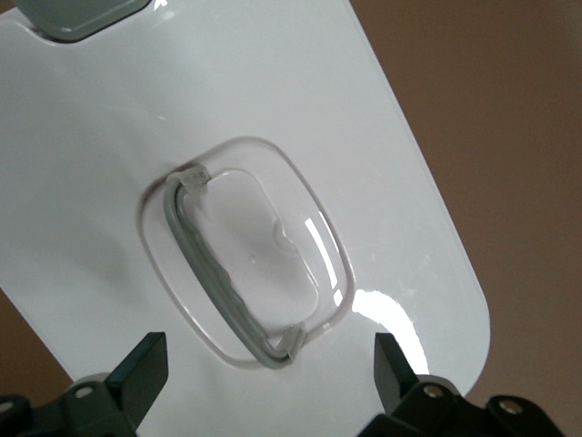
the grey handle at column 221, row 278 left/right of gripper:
left
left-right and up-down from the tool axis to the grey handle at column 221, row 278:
1.4in to the left and 0.8in up
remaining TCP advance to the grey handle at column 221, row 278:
2.6in
